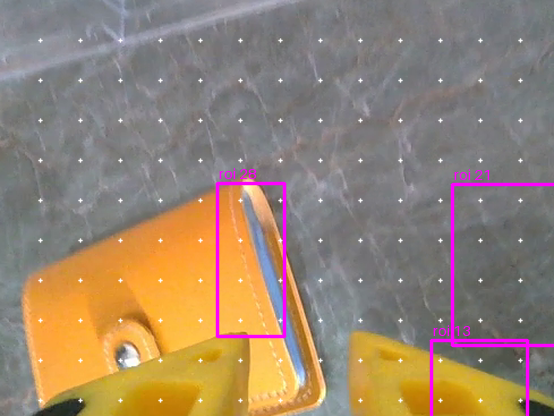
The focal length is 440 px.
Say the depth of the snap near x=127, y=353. 151 mm.
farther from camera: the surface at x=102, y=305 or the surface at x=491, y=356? The surface at x=102, y=305.
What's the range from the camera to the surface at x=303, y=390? 137 mm.
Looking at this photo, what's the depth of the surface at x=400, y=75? 145 mm.
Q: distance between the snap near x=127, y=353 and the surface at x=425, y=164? 115 mm.
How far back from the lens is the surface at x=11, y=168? 229 mm.
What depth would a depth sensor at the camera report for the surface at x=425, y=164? 138 mm.
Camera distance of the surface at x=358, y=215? 147 mm.
